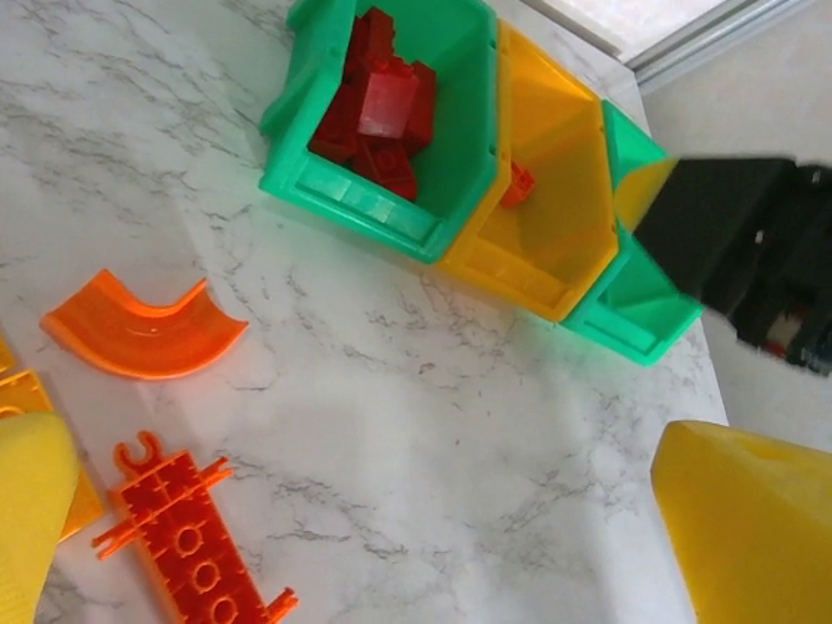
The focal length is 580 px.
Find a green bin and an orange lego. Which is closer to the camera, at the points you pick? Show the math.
Green bin: at (446, 30), depth ≈ 40.0 cm
Orange lego: at (129, 337), depth ≈ 24.9 cm
Depths: 24.9 < 40.0
Answer: orange lego
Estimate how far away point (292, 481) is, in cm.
28.7
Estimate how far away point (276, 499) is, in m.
0.280
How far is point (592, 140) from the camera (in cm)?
44.0
